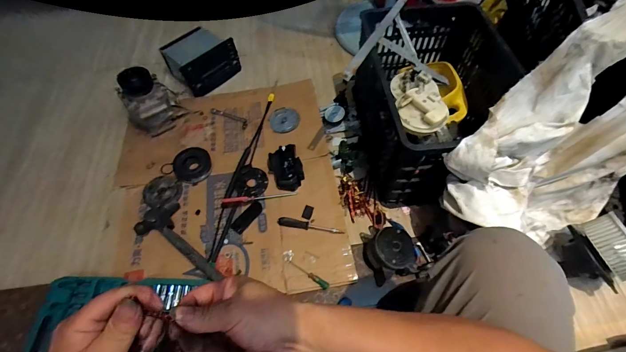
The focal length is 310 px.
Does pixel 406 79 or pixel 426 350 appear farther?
pixel 406 79

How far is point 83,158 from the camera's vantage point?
1.003 meters

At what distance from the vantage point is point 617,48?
0.594 metres

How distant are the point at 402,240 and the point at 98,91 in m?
1.261

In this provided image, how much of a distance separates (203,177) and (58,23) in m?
1.124

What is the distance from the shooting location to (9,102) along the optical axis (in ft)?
3.772

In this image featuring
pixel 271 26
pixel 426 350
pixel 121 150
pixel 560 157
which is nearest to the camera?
pixel 426 350

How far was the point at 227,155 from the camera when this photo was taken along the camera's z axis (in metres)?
0.991

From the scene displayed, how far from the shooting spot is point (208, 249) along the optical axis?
2.634 ft

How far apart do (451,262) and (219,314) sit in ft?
0.880

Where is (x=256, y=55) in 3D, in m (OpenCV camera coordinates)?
(-0.233, -0.496, 1.289)

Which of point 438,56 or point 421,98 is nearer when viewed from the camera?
point 421,98

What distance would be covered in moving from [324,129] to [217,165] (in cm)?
36.0

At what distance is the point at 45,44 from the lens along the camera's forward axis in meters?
1.324

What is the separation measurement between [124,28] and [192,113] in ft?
2.537

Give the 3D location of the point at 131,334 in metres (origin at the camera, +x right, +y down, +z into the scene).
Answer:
(-0.144, 0.126, 0.248)

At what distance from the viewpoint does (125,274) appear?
0.775 metres

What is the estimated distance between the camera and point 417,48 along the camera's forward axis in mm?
1022

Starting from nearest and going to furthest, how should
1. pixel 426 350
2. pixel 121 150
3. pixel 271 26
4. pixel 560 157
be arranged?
pixel 426 350 → pixel 560 157 → pixel 121 150 → pixel 271 26

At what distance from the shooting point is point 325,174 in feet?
2.949

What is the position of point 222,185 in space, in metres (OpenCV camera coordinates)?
(-0.269, 0.030, 0.928)

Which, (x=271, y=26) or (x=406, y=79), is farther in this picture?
(x=271, y=26)
